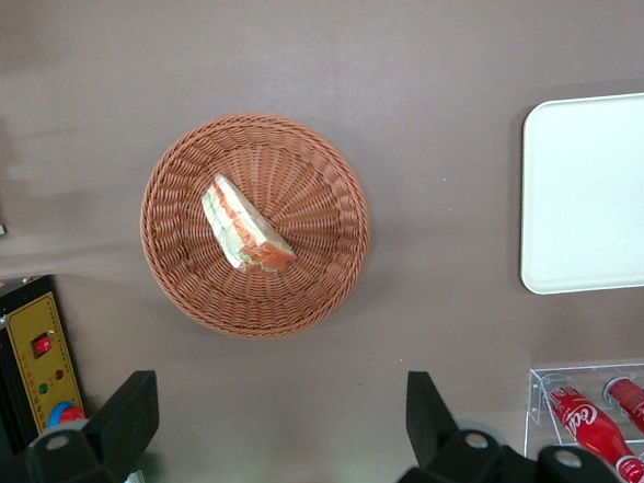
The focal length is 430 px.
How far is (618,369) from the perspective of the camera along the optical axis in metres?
0.647

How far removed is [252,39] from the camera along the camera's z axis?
0.543m

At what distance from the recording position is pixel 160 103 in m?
0.560

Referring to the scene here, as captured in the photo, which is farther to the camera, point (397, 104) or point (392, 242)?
point (392, 242)

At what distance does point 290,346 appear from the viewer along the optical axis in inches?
25.16

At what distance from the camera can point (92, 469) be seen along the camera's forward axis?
8.9 centimetres

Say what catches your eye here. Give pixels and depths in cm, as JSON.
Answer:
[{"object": "basket", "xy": [314, 280], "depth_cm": 59.8}, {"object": "tray", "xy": [594, 192], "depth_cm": 58.5}, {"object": "sandwich", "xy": [244, 225], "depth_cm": 49.0}]

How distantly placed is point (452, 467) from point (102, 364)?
2.218ft

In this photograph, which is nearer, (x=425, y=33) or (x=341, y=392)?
(x=425, y=33)

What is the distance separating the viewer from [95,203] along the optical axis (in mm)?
590

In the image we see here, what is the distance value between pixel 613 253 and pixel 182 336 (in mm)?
638

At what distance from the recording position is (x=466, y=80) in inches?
21.83

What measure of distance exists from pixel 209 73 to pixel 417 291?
1.361 ft

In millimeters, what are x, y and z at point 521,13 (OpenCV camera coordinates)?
(253, -288, 537)

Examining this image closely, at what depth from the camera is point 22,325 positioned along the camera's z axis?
1.756 ft

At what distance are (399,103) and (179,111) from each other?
11.51 inches

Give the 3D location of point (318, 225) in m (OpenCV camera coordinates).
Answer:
(-0.005, -0.022, 0.585)
